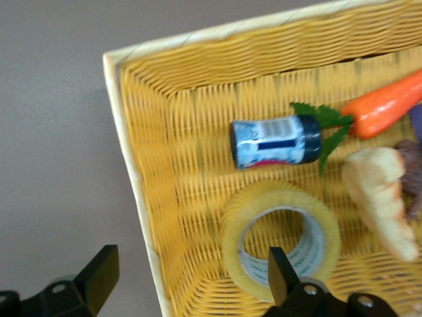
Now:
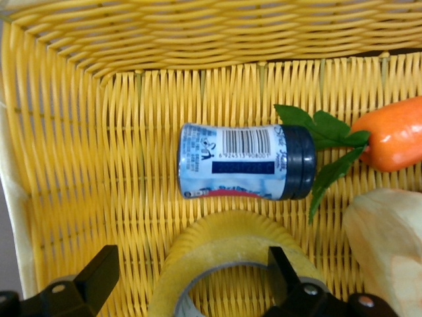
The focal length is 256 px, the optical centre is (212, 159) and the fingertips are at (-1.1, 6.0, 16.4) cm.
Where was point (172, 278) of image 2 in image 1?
[235, 225]
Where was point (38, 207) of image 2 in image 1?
[146, 185]
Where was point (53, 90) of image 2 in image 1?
[145, 107]
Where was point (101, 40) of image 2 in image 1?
[174, 72]
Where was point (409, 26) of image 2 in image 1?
[371, 41]
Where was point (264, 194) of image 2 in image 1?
[289, 161]
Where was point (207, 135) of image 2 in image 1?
[251, 127]
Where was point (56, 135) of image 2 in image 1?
[149, 137]
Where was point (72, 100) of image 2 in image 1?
[154, 113]
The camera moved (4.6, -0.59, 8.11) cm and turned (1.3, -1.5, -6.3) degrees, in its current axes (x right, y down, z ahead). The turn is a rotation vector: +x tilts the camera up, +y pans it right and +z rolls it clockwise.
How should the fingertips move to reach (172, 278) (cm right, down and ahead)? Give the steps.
In image 1: (235, 225)
Lens distortion: small
Corrected for the turn = (235, 225) rotated by (-1.3, 1.5, 6.3) degrees = (234, 234)
Parallax in x = 234 - 172 = 62 px
Pixels from centre = 234 - 212 = 22 px
Depth = (focal length * move right - pixels from centre * move ahead) / parallax = (256 * 4.6 - 22 * 8.11) / 62 = (1177.6 - 178.42) / 62 = 999.18 / 62 = 16.1 cm
Right of the camera = (x - centre x) * depth / focal length = (172 - 212) * 16.1 / 256 = -2.5 cm
Down from the camera = (y - centre y) * depth / focal length = (278 - 159) * 16.1 / 256 = 7.5 cm
Offset = (right, down, depth) - fingertips = (-2.5, 7.5, 16.1) - (-1.1, 6.0, 16.4) = (-1.4, 1.5, -0.3) cm
Between the fingers? maybe
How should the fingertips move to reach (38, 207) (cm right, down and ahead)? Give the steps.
In image 1: (146, 185)
Lens distortion: small
Corrected for the turn = (146, 185) rotated by (-1.3, 1.5, 6.3) degrees = (150, 184)
Parallax in x = 150 - 38 = 112 px
Pixels from centre = 150 - 212 = -62 px
Depth = (focal length * move right - pixels from centre * move ahead) / parallax = (256 * 4.6 - (-62) * 8.11) / 112 = (1177.6 - (-502.82)) / 112 = 1680.42 / 112 = 15.0 cm
Right of the camera = (x - centre x) * depth / focal length = (38 - 212) * 15.0 / 256 = -10.2 cm
Down from the camera = (y - centre y) * depth / focal length = (207 - 159) * 15.0 / 256 = 2.8 cm
Offset = (right, down, depth) - fingertips = (-10.2, 2.8, 15.0) - (-1.1, 6.0, 16.4) = (-9.1, -3.2, -1.4) cm
Between the fingers? no
